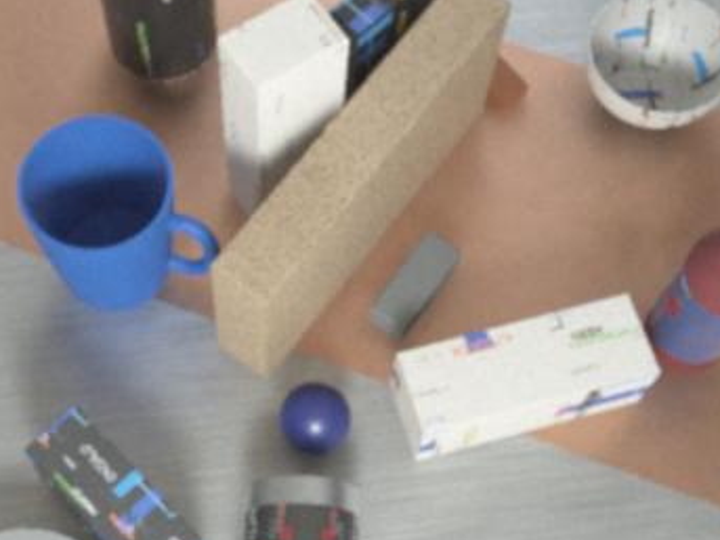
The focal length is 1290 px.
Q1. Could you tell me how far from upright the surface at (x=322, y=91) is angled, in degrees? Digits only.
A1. 0

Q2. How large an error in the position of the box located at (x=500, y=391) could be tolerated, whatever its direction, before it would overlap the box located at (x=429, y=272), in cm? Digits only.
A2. 2.4

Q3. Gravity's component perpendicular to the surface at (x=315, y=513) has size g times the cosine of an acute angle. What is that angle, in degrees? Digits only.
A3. 13

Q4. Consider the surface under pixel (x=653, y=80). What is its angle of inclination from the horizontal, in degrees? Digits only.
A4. 0

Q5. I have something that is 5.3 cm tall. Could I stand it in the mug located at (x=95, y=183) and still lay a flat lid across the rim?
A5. Yes.

